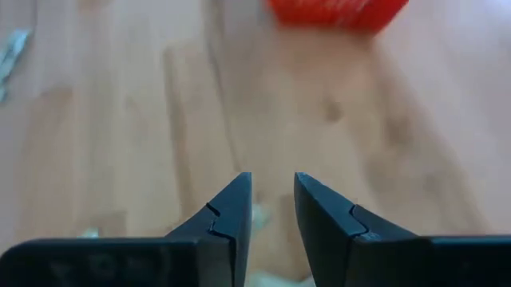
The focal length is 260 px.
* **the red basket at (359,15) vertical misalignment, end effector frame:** 7.7 cm up
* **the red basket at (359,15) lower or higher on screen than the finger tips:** Higher
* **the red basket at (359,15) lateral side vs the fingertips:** Right
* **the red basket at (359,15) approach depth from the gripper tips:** 12.0 cm
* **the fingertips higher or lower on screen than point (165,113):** Lower
